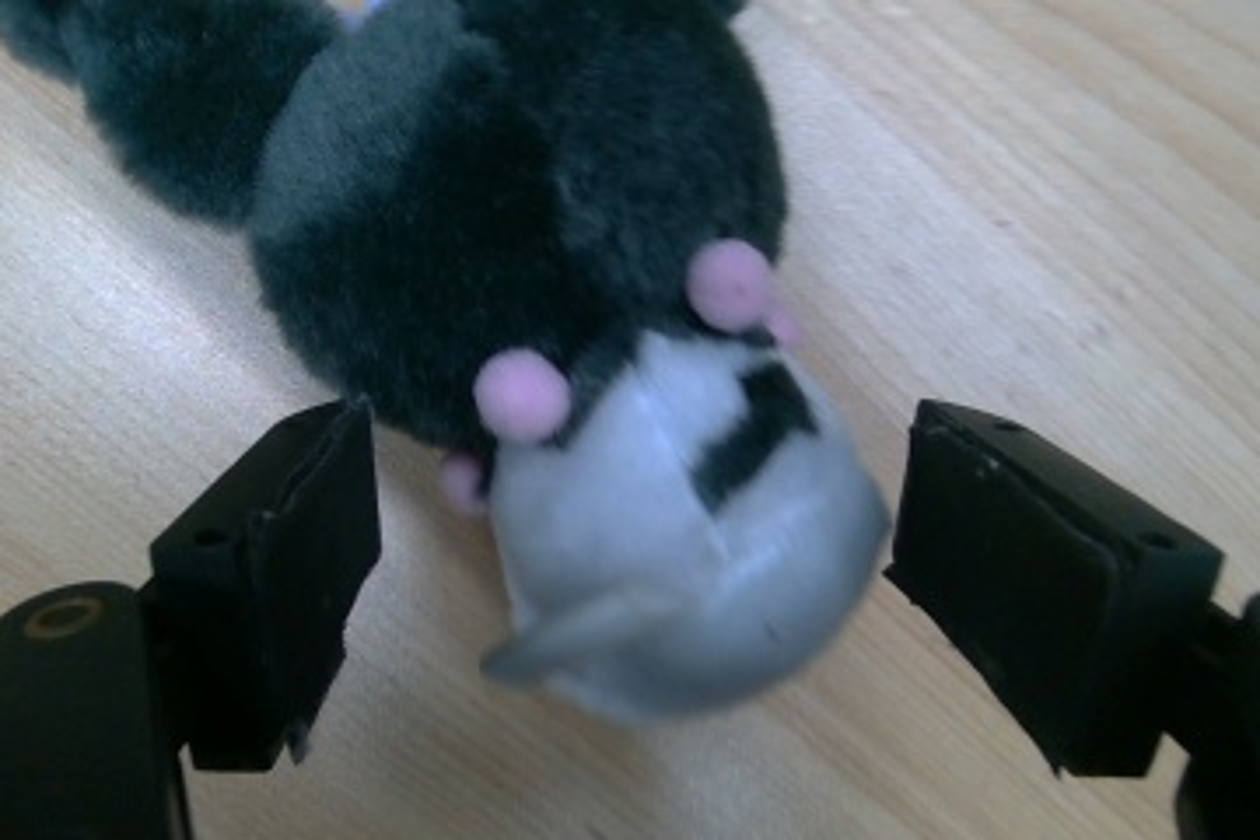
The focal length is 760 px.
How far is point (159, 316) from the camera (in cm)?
12.9
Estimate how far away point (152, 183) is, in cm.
9.7
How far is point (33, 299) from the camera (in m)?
0.128
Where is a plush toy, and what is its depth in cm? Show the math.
Location: (568, 299)
Edges: (328, 383), (748, 63)
Size in the image = sqrt((748 - 328)^2 + (383 - 63)^2) = 528 px
Actual size: about 5.5 cm
Depth = focal length * actual size / size in the image = 760 * 5.5 / 528 = 7.9 cm
